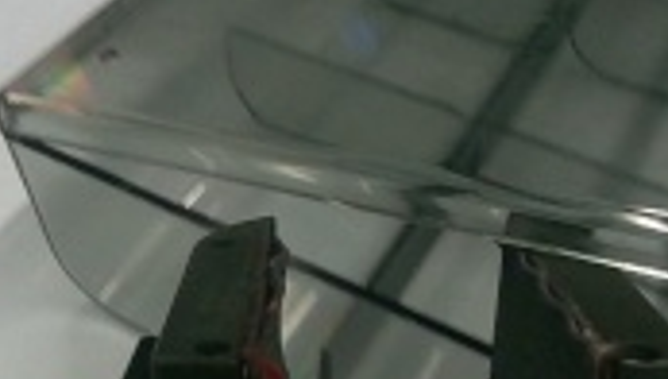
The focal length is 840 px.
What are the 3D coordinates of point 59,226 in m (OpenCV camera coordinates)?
(-0.049, 0.007, 0.148)

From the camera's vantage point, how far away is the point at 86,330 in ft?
0.534

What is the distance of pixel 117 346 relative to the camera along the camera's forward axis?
160 millimetres

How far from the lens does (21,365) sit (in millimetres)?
157

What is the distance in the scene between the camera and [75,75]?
14.6cm

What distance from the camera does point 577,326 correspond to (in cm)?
7.9

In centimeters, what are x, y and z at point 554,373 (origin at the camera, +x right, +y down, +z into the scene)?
(2.2, 1.8, 8.3)

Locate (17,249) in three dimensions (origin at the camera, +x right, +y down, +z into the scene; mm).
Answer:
(-68, 13, 177)

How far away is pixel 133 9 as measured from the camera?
0.158 m

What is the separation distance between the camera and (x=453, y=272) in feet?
0.552

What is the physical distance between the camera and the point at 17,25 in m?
0.231

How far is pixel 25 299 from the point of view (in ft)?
0.552
